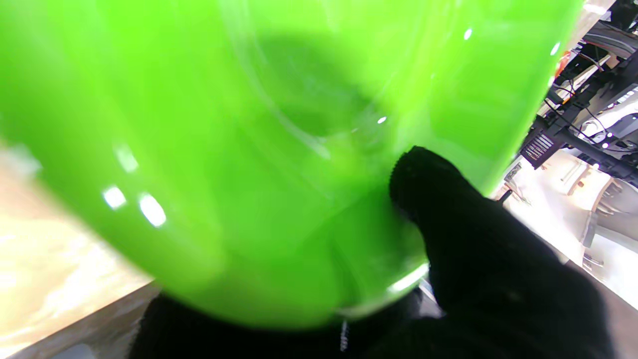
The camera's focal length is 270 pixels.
[INFO] pixel 50,256 camera distance: 121 mm
[INFO] camera proximity pixel 87,242 vs pixel 44,199: Pixel 44,199
[INFO] pixel 87,242 → pixel 51,249 length: 13 mm
